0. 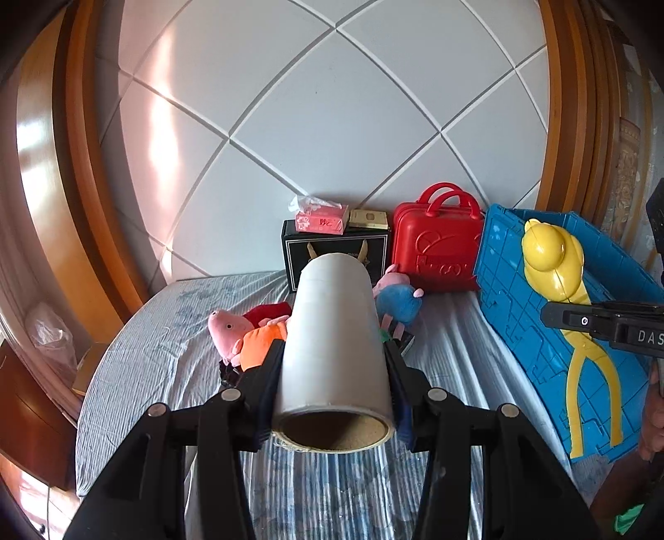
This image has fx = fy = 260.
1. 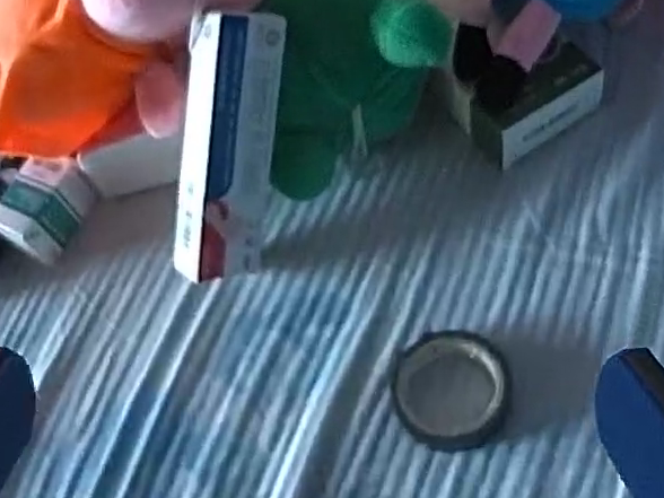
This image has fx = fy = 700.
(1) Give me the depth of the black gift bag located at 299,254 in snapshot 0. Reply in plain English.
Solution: The distance between the lens and the black gift bag located at 299,254 in snapshot 0 is 651 millimetres.
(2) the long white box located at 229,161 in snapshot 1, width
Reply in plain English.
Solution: The width of the long white box located at 229,161 in snapshot 1 is 46 millimetres.
